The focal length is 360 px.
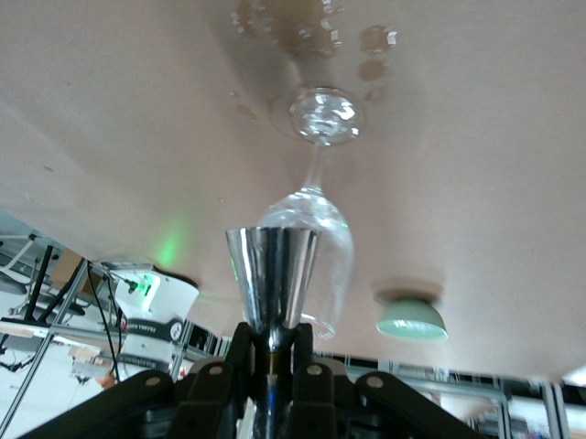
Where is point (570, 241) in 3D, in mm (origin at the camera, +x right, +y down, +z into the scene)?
(344, 23, 440)

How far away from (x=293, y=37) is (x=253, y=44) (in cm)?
3.4

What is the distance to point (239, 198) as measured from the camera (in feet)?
1.612

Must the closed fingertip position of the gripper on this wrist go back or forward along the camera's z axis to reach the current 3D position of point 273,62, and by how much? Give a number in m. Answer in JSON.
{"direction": "forward", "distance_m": 0.128}

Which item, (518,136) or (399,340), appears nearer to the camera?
(518,136)

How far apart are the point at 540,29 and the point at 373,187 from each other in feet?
0.701

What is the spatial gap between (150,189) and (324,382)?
0.466 metres

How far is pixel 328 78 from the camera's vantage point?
29.6 centimetres

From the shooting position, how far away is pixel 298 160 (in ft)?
1.299

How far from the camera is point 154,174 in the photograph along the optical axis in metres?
0.472

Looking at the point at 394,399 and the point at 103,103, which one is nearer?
the point at 394,399

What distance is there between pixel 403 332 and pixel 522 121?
21.25 inches

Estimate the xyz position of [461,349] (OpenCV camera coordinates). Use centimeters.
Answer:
(46.0, 35.1, 97.7)

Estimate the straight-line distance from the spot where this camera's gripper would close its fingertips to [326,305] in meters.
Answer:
0.083

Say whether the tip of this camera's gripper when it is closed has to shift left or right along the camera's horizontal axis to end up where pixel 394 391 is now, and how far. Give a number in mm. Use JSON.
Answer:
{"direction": "right", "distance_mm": 40}

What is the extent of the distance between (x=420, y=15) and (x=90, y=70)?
0.972 feet

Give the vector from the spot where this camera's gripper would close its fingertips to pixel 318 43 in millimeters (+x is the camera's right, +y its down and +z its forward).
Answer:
(27, -200, 106)

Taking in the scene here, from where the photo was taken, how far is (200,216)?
1.826ft

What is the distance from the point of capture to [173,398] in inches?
4.40

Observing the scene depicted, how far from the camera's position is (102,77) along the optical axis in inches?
13.33

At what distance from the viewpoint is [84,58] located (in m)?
0.322

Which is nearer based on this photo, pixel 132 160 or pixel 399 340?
pixel 132 160

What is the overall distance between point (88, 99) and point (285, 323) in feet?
1.168

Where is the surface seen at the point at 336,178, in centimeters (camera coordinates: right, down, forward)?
(4.7, -5.2, 41.3)

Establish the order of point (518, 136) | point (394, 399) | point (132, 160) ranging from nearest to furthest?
point (394, 399) → point (518, 136) → point (132, 160)

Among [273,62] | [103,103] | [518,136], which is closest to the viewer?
[273,62]

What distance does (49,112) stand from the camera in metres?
0.399
